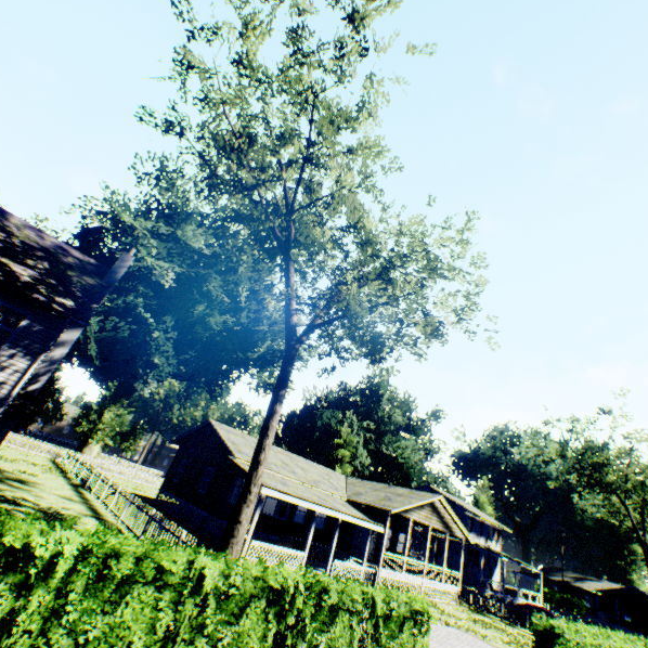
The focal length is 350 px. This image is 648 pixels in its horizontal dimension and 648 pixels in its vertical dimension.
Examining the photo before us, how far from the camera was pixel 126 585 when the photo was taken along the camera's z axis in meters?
5.84

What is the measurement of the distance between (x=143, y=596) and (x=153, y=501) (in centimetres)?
2803

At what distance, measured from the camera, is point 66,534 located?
218 inches

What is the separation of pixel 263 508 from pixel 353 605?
93.9 feet

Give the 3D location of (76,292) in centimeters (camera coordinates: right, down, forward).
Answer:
(-1108, -145, 1576)

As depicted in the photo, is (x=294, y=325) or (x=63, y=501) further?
(x=63, y=501)

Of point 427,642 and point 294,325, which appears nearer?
point 427,642

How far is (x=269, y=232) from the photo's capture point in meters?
19.4

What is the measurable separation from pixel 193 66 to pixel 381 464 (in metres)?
62.4

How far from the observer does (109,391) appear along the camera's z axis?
73.3 meters

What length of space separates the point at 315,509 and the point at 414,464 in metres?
42.1

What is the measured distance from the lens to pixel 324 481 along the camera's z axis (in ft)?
91.2

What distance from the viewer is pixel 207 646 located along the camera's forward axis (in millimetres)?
6440

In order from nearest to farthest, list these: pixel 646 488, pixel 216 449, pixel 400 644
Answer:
pixel 400 644 → pixel 216 449 → pixel 646 488

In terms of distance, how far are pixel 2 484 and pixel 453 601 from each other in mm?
30426

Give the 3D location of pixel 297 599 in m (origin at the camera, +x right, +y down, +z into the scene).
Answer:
(-0.58, 6.09, 7.82)

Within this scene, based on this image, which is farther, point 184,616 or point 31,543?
point 184,616

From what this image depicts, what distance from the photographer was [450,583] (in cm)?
2712

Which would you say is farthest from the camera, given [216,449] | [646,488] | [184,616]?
[646,488]

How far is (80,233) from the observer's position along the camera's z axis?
36.5 metres

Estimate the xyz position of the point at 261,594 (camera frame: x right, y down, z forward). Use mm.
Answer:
(-1258, 5477, 7192)

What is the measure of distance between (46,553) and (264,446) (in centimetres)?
734

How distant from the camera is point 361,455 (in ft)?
204
